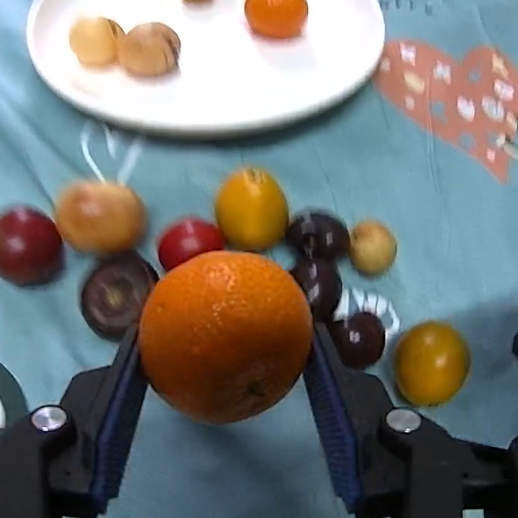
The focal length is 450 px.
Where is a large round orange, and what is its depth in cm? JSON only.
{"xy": [226, 331], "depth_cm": 9.3}
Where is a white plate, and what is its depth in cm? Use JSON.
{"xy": [234, 83], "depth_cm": 28.3}
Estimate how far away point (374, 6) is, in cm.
29.4
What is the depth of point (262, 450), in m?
0.183
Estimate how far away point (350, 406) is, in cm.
8.0
